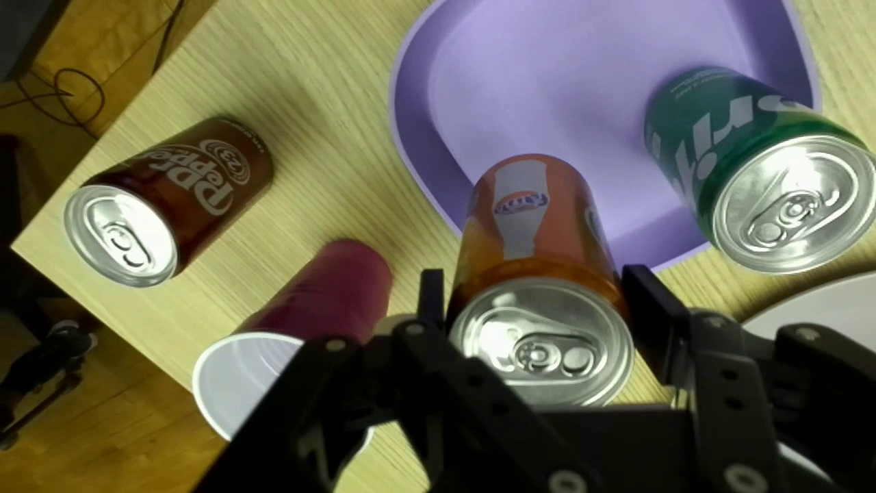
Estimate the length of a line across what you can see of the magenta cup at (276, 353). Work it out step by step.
Real span ≈ 13.5 cm
Edge pixels: (204, 416), (384, 260)
Span in pixels = √((384 - 204)² + (416 - 260)²) = 238 px
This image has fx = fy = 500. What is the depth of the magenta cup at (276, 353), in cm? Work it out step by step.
Depth = focal length × real span / span in pixels = 500 × 13.5 / 238 = 28.4 cm
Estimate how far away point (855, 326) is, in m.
0.31
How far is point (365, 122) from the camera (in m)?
0.29
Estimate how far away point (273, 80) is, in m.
0.29
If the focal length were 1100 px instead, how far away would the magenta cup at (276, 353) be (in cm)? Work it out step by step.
Depth = focal length × real span / span in pixels = 1100 × 13.5 / 238 = 62.4 cm
